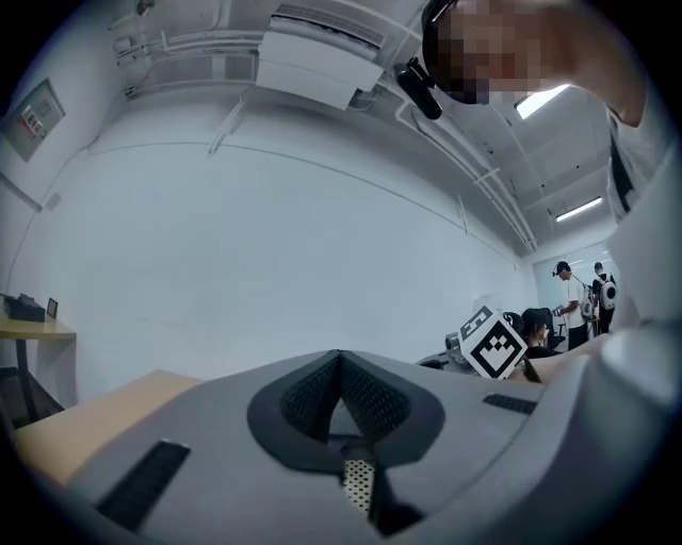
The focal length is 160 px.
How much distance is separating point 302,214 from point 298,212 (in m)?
0.023

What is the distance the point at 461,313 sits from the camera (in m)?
1.337

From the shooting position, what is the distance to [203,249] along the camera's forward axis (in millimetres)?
664

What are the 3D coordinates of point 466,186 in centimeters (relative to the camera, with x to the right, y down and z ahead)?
(229.8, -156.1, 228.8)

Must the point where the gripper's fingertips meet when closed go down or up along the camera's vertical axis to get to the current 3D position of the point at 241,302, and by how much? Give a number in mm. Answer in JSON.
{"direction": "down", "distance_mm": 93}

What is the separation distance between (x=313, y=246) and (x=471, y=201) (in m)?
2.940

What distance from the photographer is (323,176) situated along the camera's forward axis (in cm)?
105.9

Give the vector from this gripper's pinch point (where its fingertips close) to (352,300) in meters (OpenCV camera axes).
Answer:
(0.063, 0.112, 0.808)

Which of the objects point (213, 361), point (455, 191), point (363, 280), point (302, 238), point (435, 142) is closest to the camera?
point (213, 361)

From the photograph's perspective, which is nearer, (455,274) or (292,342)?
(292,342)

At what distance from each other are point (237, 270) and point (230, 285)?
0.079 m

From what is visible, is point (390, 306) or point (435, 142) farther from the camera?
point (435, 142)

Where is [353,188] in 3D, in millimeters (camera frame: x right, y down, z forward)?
(101, -632, 1135)

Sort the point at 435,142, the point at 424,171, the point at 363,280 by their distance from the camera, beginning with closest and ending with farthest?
the point at 363,280, the point at 435,142, the point at 424,171

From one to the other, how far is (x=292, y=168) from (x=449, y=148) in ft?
5.487

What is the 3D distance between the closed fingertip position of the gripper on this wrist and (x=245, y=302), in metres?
0.751

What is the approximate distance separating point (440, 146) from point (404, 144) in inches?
25.84

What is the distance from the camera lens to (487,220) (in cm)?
233.0

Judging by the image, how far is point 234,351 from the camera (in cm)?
62.6

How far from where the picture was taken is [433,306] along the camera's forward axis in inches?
46.47

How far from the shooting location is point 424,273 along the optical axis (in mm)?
1224

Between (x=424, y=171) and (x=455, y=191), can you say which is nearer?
(x=424, y=171)

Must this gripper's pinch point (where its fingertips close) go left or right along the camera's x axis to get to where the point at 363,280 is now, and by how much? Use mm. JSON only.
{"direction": "right", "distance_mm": 140}

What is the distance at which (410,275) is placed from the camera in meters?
1.152

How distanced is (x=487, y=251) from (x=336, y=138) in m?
2.634

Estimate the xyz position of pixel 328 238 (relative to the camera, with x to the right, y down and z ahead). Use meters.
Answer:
(-0.067, -0.201, 0.953)

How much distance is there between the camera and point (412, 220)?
1.330m
